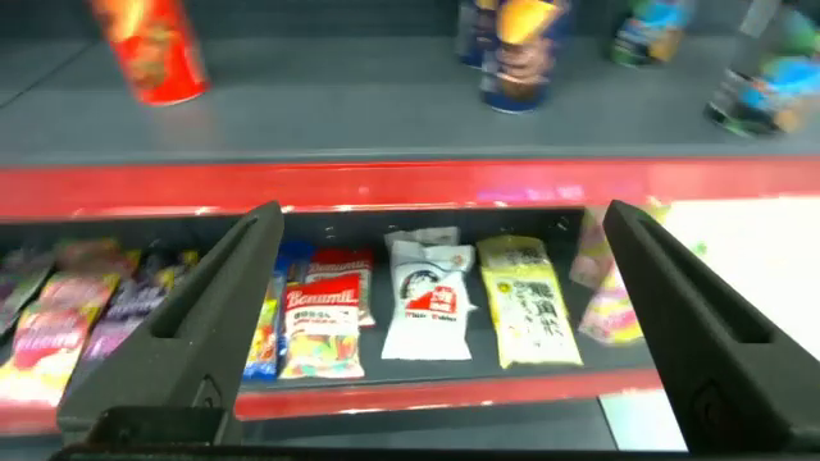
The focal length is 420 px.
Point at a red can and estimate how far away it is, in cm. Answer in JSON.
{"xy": [146, 27], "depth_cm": 36.1}
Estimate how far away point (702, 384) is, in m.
0.079
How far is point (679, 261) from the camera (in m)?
0.094
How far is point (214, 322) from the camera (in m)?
0.080
